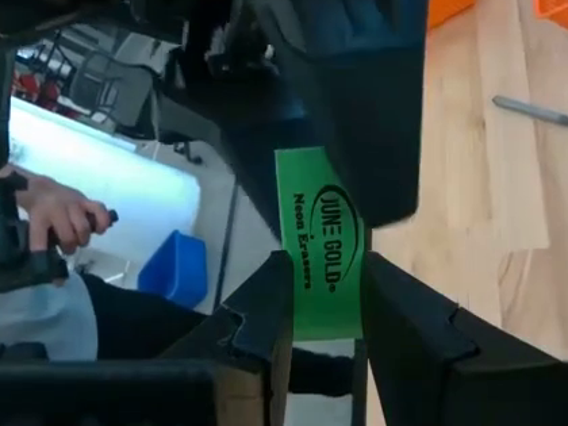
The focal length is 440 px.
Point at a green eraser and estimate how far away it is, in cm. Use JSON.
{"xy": [319, 245], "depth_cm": 10.5}
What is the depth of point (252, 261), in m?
2.29
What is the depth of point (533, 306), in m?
0.35
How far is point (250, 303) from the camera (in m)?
0.07
